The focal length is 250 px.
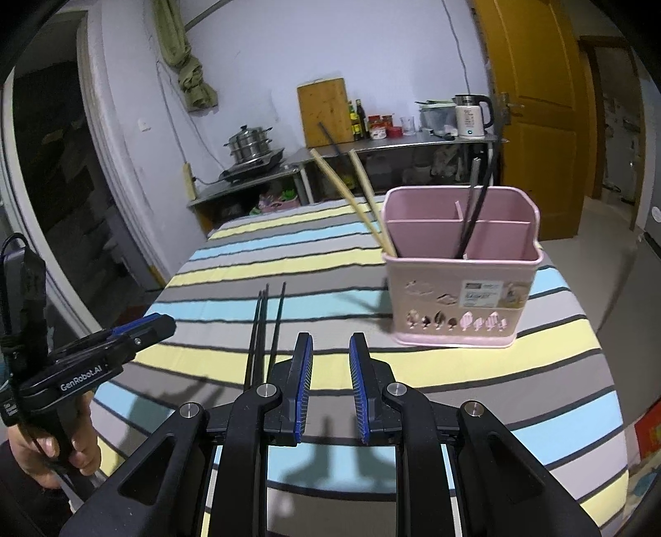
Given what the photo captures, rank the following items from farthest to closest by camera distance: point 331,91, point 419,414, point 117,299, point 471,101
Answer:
point 117,299
point 331,91
point 471,101
point 419,414

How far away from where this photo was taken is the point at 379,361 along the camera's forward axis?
3.80 inches

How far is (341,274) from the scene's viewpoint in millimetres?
388

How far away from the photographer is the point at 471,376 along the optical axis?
207 mm

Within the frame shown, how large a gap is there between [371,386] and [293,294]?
30.7 centimetres

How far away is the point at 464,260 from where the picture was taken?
0.182 meters

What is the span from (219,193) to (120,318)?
161.5 cm

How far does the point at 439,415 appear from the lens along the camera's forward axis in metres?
0.067

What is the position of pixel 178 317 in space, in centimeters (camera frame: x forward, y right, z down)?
(40.3, -27.3, 7.3)

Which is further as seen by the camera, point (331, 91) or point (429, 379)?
point (331, 91)

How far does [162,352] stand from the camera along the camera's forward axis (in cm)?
33.8

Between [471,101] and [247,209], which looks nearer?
[471,101]

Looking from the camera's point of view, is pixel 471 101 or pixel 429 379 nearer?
pixel 429 379

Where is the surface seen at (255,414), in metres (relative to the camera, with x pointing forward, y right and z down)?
(0.066, -0.022, 0.041)

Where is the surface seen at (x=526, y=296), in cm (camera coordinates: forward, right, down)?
(17.9, 18.1, 1.8)

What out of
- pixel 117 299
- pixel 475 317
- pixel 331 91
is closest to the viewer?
pixel 475 317

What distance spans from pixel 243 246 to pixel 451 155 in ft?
4.560

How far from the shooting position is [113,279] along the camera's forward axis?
95.72 inches

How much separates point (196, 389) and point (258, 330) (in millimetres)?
119

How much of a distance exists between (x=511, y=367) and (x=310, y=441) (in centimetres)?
21.1

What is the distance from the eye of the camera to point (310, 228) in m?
0.549

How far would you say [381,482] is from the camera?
0.153 m

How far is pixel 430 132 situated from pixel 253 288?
1.419 meters
